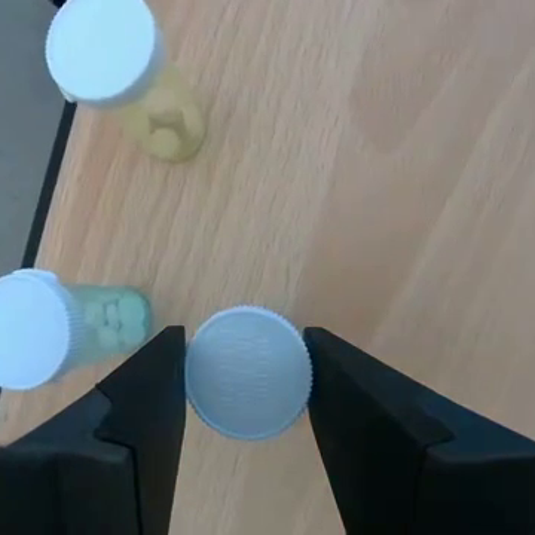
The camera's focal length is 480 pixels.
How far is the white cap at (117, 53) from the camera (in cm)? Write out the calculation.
Actual span ≈ 2.7 cm
Edges: (46, 53), (164, 53)
Span in pixels = 164 - 46 = 118 px
Distance = focal length · actual span / span in pixels = 480 · 2.7 / 118 = 11.0 cm
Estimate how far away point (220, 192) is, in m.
0.158
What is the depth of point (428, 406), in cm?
6.9
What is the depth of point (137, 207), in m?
0.163
